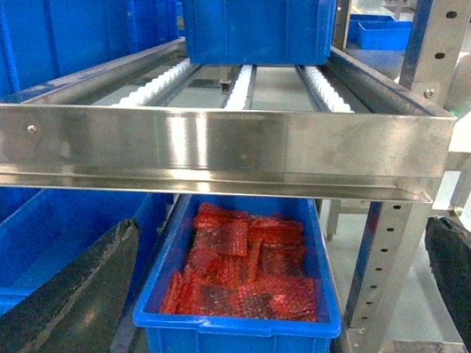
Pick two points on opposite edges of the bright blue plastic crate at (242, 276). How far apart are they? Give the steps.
Physical size ~ 35.2 cm
Edges: (149, 276), (331, 276)
Size in pixels = 331 - 149 = 182 px
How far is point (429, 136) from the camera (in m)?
0.357
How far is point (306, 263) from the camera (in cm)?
89.0
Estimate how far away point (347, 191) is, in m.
0.387
